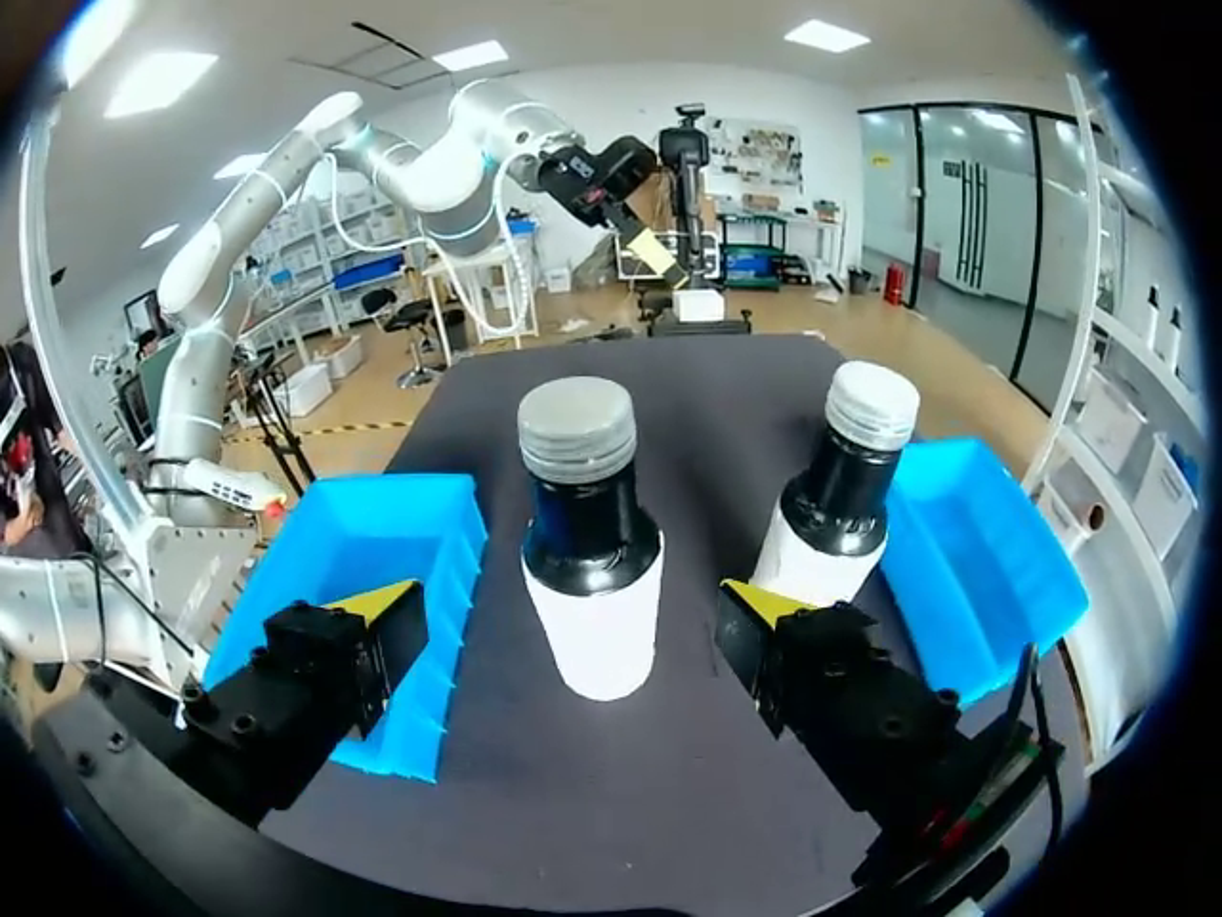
Compare the true physical dimensions of the grey cap at x=575, y=421 and the bottle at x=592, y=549. Which is smaller?
The grey cap.

i want the bottle at x=592, y=549 where the grey cap at x=575, y=421 is. how far left/right, up/down and forward/back in camera terms? Roughly is fine.
Left: 1 cm, up: 5 cm, back: 2 cm.

